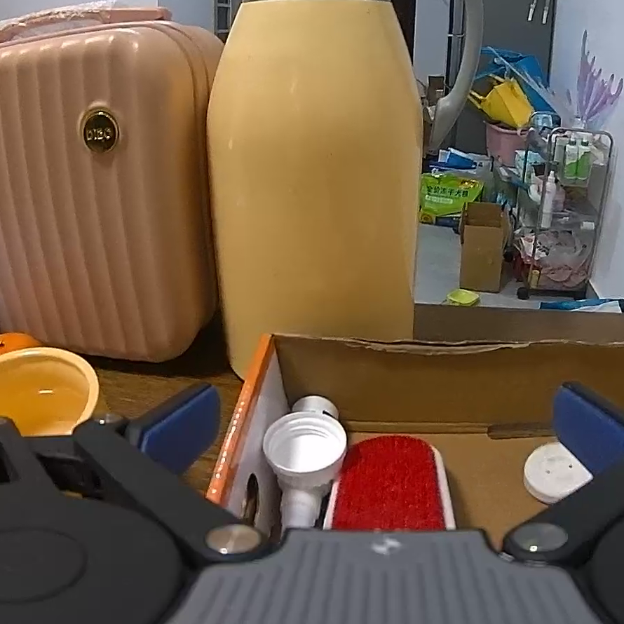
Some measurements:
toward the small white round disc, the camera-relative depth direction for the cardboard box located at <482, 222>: closer
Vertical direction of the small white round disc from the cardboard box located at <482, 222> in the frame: down
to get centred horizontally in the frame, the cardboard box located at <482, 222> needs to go left.
